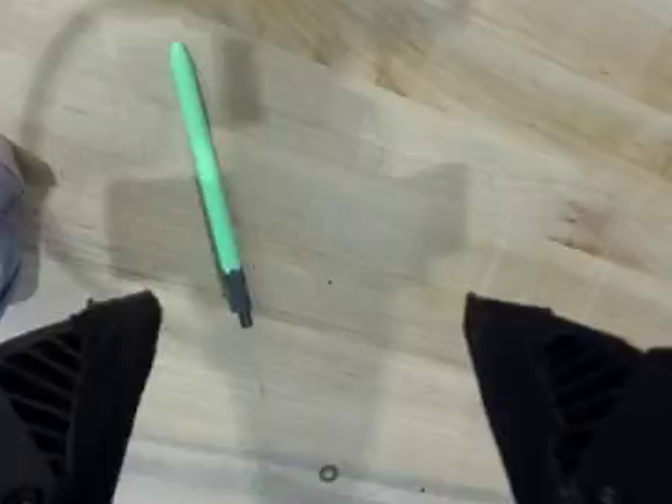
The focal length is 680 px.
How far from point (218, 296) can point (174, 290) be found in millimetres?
24

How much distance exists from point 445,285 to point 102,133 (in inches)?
8.02

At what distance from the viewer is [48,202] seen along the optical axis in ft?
1.06

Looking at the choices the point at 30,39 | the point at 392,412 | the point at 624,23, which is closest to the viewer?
the point at 30,39

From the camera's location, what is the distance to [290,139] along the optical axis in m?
0.34

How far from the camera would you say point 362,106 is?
1.142 feet

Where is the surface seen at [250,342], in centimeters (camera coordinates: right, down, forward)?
(-4.8, 5.0, 37.2)

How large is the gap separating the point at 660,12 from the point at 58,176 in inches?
12.87

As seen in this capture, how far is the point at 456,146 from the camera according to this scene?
368 mm

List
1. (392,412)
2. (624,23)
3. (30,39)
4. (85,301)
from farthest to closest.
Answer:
1. (392,412)
2. (624,23)
3. (85,301)
4. (30,39)

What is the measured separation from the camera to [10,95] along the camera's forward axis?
0.30m

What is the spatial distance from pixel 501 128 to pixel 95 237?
0.726ft

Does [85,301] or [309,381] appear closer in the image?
[85,301]

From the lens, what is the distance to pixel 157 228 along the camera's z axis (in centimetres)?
34.0

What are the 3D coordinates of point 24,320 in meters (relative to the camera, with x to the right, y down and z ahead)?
(-0.158, 0.035, 0.336)

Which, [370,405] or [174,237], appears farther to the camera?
[370,405]

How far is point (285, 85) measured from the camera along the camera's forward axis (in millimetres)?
335

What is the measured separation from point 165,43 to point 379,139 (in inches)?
4.60

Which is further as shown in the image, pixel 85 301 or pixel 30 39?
pixel 85 301

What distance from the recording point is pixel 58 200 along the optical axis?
0.32m

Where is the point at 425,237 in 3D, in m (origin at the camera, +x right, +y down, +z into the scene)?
(0.050, -0.008, 0.379)

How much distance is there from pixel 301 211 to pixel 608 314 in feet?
0.69

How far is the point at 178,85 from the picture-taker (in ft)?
1.05
